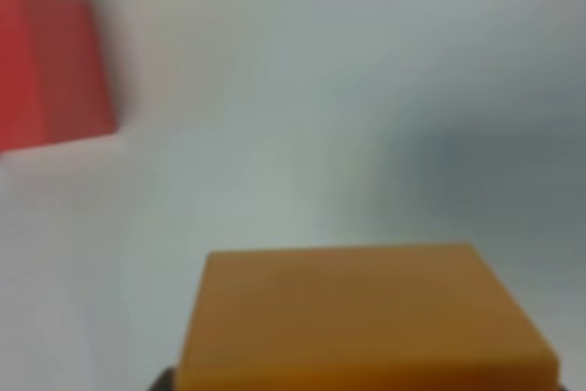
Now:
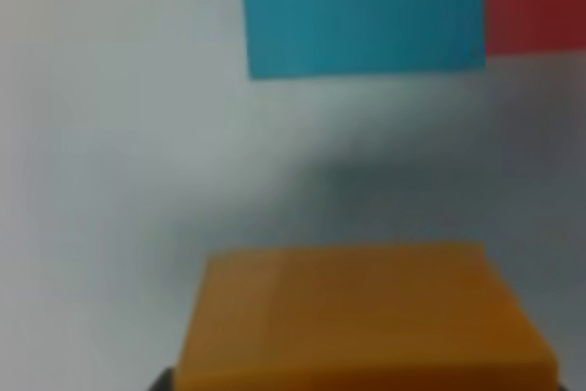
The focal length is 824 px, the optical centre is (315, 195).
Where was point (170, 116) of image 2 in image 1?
out of view
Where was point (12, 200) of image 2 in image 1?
out of view
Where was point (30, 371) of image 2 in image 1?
out of view
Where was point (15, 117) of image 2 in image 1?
out of view
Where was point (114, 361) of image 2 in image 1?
out of view
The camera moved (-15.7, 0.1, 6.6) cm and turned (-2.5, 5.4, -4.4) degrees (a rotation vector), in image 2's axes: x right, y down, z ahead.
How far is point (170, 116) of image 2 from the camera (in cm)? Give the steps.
Same point in image 1: out of view, so can't triangulate
Depth by eye ≈ 18.8 cm
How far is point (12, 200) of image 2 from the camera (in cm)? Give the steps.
Same point in image 1: out of view, so can't triangulate
Depth by eye ≈ 19.6 cm
